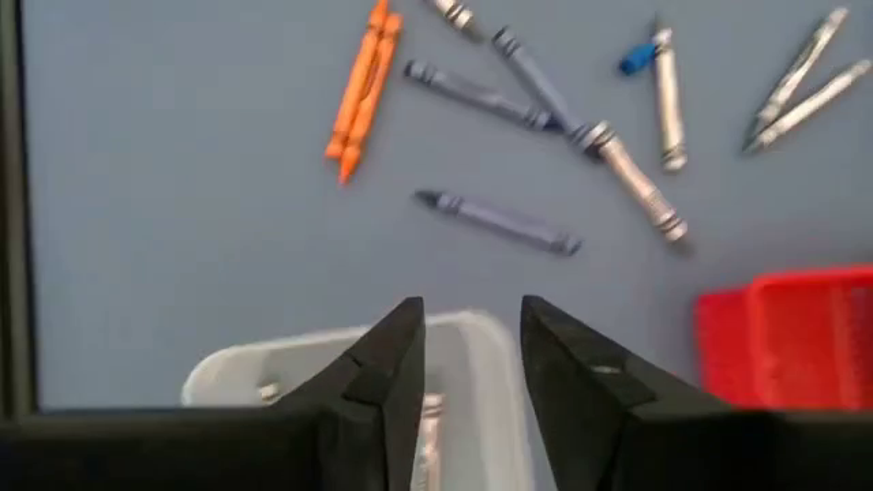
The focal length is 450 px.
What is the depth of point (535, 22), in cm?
24.8
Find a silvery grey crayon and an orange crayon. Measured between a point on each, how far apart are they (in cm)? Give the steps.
Silvery grey crayon: pixel (508, 222), depth ≈ 23.9 cm
Orange crayon: pixel (359, 77), depth ≈ 23.1 cm
Difference in the image plane ≈ 10.9 cm
Depth difference = 23.9 - 23.1 = 0.8 cm
Distance = √(difference in the image plane² + depth difference²) = √(10.9² + 0.8²) = 10.9 cm
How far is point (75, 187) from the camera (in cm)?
22.7
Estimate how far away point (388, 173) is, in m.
0.239
